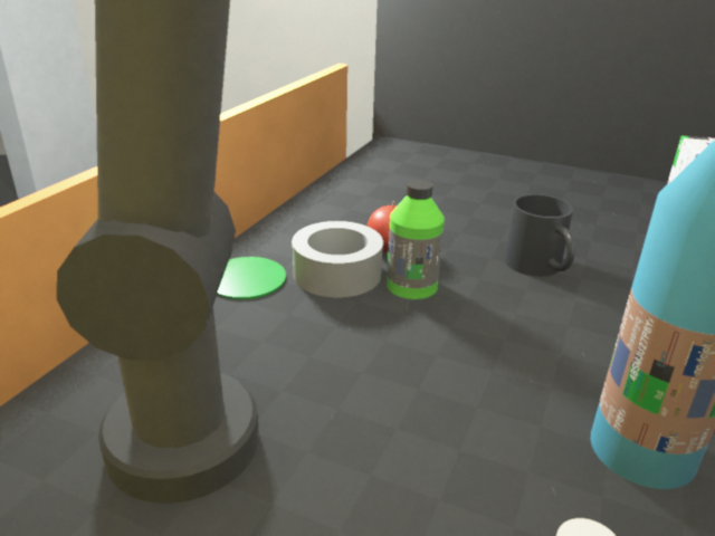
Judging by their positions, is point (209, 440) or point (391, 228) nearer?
point (209, 440)

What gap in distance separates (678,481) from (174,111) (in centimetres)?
47.9

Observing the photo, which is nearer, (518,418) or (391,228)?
(518,418)

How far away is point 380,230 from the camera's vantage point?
825 millimetres

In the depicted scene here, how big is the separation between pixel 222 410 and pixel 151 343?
0.122 metres

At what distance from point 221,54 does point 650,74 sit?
0.910 m

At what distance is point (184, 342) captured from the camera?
424mm

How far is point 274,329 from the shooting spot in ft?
2.285

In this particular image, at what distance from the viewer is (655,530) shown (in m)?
0.479

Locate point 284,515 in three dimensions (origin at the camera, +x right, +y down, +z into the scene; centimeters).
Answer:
(-5.7, 19.1, 48.4)

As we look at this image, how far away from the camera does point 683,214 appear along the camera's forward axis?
42.0cm

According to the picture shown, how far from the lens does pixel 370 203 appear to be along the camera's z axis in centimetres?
100.3

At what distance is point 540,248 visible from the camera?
2.602 ft

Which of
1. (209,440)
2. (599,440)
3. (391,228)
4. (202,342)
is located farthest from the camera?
(391,228)

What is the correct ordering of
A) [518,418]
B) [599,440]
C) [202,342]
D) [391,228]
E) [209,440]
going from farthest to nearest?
[391,228] > [518,418] > [599,440] > [209,440] > [202,342]

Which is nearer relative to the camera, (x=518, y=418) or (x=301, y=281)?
(x=518, y=418)

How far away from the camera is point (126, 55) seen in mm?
347

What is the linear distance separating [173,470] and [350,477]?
0.464ft

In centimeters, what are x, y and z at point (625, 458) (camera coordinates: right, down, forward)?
(22.1, 15.7, 51.6)

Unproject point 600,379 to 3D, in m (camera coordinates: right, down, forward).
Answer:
(0.247, 0.113, 0.636)

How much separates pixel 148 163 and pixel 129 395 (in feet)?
0.659

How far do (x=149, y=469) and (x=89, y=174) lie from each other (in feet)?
1.309

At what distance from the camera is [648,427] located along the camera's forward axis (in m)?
0.491
